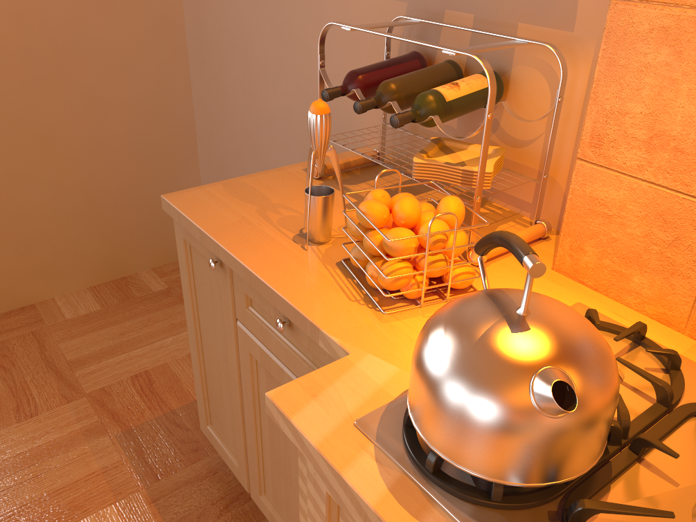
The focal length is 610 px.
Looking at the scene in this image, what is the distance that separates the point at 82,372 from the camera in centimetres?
221

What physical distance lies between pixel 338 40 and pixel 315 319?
102 cm

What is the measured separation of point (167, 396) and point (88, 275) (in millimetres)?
873

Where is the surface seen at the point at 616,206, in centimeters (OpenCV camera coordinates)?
(45, -9, 103)

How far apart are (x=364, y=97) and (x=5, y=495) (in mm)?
1491

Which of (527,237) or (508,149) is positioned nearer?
(527,237)

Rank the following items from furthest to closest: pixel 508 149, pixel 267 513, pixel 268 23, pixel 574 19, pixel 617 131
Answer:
1. pixel 268 23
2. pixel 267 513
3. pixel 508 149
4. pixel 574 19
5. pixel 617 131

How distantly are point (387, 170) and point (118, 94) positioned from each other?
1.73 m

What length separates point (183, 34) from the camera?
2515mm

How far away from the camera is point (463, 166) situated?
46.8 inches

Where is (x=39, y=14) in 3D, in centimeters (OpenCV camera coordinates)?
(-110, -87, 218)

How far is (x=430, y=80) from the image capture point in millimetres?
1319

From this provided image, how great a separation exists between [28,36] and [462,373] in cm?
218

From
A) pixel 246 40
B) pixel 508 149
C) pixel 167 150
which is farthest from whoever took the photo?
pixel 167 150

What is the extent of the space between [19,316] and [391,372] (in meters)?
2.14

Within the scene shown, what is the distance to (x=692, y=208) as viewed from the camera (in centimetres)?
93

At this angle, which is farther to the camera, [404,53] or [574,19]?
[404,53]

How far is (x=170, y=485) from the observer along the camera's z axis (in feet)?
5.86

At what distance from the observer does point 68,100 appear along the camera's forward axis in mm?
2350

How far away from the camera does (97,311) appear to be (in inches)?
100

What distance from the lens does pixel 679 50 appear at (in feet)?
2.89

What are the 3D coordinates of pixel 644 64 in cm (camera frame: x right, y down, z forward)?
(44, -29, 92)

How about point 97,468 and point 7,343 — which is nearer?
point 97,468
